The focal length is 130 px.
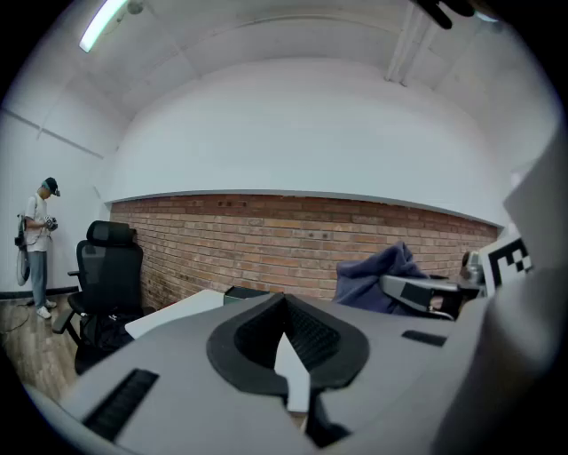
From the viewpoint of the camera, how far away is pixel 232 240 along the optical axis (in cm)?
87.6

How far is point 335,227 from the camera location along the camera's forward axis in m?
0.80

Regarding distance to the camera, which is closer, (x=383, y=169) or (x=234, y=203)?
(x=383, y=169)

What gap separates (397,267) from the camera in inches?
5.53

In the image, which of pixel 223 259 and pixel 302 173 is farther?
pixel 223 259

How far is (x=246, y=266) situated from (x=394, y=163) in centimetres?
114.5

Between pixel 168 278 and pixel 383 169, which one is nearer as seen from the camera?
pixel 383 169

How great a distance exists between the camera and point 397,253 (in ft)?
0.47

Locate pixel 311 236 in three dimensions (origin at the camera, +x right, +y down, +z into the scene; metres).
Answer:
(0.171, 0.058, 0.811)

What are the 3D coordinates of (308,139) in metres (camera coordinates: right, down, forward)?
(0.147, -0.537, 0.723)

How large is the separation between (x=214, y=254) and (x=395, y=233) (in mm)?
1259

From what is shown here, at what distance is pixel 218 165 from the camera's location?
787 millimetres

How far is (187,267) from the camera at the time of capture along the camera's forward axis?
90.6 centimetres

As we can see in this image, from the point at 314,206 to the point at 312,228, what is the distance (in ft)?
0.46

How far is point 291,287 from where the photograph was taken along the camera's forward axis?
31.21 inches

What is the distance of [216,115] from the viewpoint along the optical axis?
85.3cm

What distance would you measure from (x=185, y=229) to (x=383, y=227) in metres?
1.46
